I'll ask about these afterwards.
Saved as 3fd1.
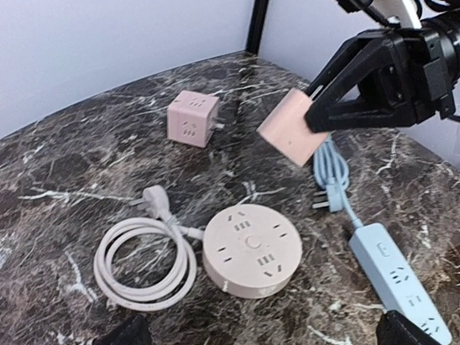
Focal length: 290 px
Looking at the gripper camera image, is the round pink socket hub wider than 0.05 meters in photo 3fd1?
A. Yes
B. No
A
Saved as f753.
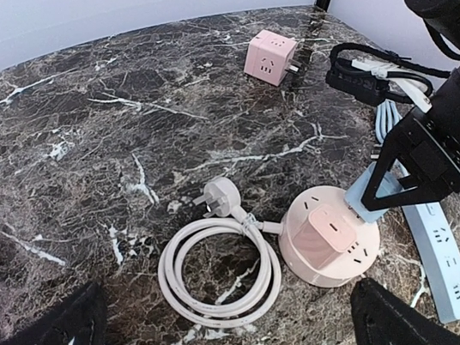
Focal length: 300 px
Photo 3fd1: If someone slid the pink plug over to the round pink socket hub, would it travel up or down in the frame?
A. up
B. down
B
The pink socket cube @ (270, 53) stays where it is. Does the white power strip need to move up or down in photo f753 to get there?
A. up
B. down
A
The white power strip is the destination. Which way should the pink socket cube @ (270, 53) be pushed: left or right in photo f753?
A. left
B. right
B
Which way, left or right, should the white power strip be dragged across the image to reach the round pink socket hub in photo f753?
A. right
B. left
B
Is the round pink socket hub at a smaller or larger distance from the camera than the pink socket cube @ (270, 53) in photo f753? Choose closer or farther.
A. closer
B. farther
A
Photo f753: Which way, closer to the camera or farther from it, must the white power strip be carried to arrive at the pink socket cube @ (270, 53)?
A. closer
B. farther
B
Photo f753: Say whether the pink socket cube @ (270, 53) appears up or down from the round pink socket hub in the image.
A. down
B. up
B
